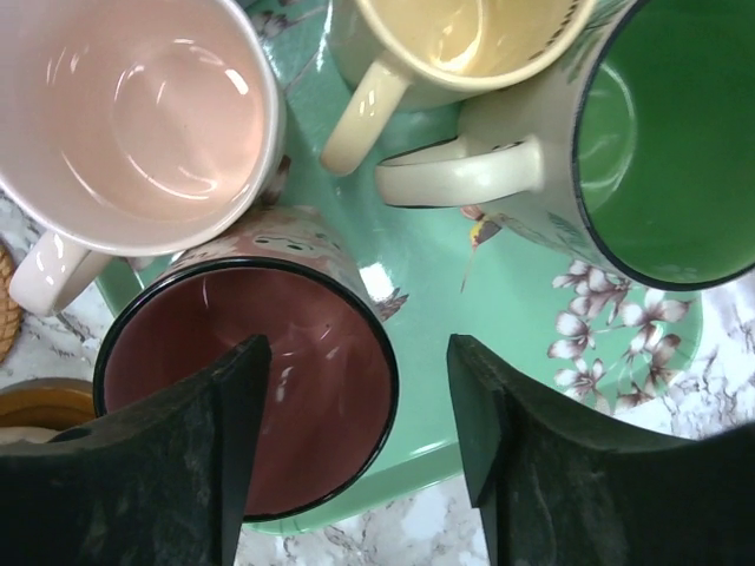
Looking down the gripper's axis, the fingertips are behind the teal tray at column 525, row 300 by 3.3 in.
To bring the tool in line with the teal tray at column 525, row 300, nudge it right.
